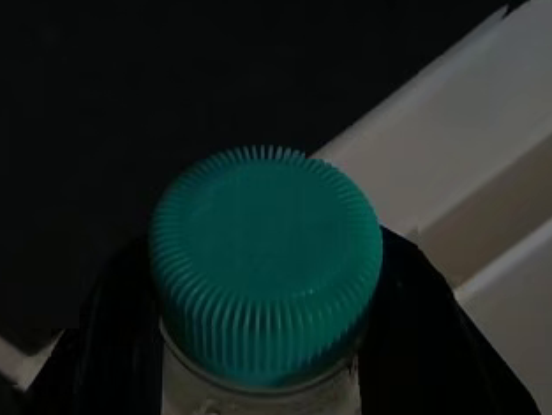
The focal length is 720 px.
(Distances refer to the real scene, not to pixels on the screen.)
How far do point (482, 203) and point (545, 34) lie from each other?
16.3 cm

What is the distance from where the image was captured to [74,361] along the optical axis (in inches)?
3.17

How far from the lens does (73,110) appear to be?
0.543 m

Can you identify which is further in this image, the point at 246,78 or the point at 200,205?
the point at 246,78

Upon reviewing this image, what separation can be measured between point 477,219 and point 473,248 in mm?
28

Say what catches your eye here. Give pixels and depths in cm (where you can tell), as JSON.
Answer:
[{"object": "bottle", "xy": [267, 414]}, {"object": "green cap", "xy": [267, 264], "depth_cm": 8.5}]

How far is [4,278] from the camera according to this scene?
0.595 m

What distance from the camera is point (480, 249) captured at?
681mm

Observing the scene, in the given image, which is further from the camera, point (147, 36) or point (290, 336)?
point (147, 36)

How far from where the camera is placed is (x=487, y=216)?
68.9 cm

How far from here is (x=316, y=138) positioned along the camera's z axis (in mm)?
618

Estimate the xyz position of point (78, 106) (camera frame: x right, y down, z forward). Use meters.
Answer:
(-0.155, -0.079, 0.543)

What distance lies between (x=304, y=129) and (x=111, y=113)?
0.164m

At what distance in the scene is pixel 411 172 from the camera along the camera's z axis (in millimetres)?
668

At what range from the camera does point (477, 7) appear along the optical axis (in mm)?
610

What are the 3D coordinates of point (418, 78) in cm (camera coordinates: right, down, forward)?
(12.2, -11.2, 62.4)

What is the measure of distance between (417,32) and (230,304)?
1.829 ft

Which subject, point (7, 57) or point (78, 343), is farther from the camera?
point (7, 57)
